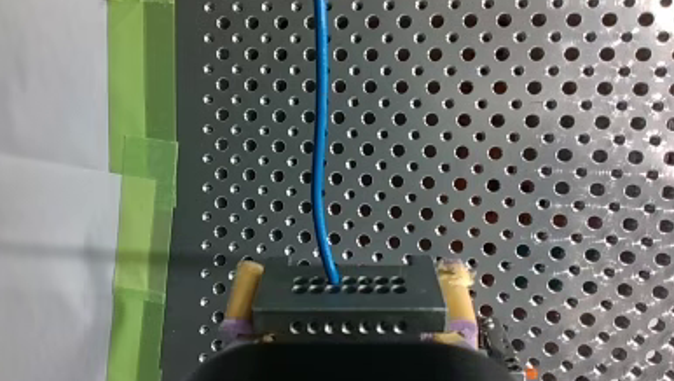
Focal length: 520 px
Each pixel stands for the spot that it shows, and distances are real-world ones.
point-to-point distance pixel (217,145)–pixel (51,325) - 189 millimetres
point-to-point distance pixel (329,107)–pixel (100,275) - 206 millimetres
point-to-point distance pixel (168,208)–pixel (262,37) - 134 millimetres
